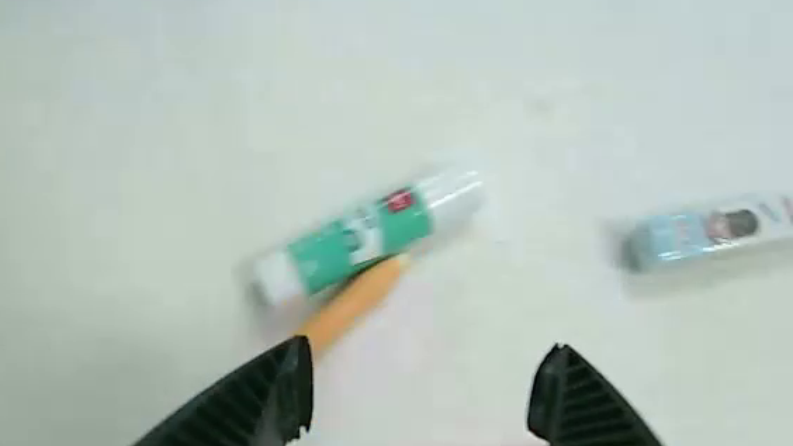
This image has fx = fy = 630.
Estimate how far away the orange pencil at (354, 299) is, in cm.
23.4
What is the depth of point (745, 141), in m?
0.25
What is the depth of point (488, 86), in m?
0.26
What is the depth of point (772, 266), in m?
0.23
